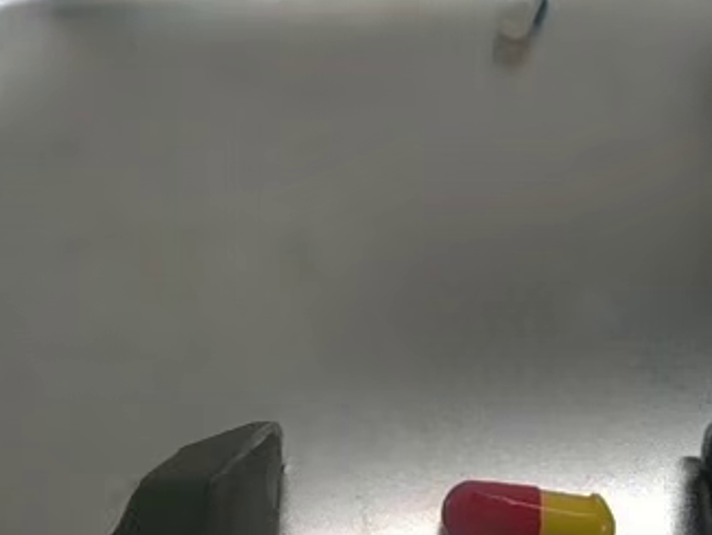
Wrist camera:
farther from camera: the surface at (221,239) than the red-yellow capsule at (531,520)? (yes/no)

Yes.

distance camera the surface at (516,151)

Roughly 13.9 centimetres.

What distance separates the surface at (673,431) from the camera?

Around 10.5 centimetres.

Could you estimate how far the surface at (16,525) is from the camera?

It's about 10.5 centimetres away.

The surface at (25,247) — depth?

Roughly 13.3 centimetres.

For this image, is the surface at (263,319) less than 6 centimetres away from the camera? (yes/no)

No.

